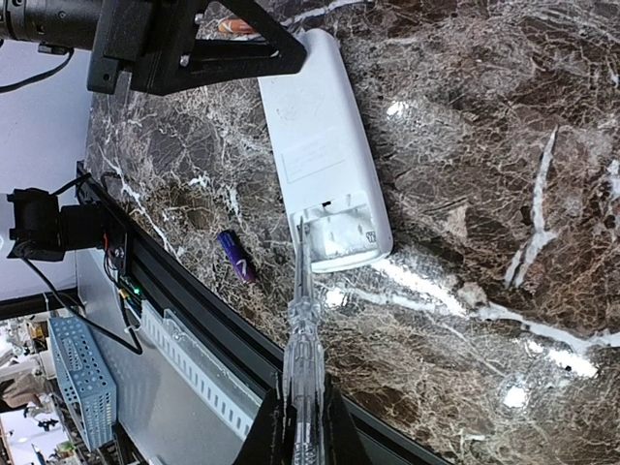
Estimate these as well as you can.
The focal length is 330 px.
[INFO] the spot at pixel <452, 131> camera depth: 13.8 cm
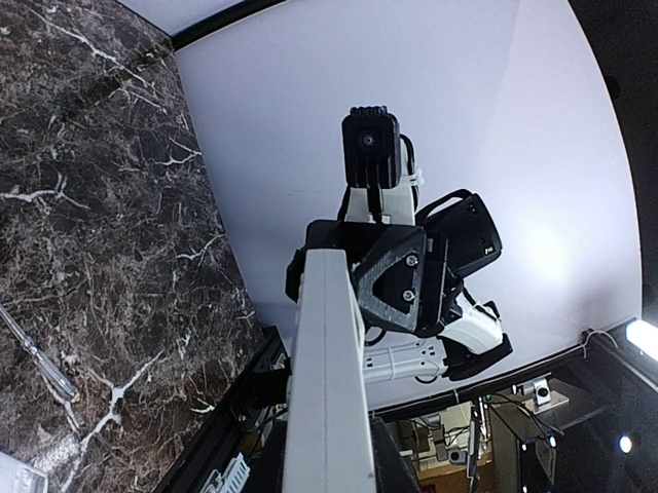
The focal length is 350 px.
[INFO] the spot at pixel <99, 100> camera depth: 39.0 cm
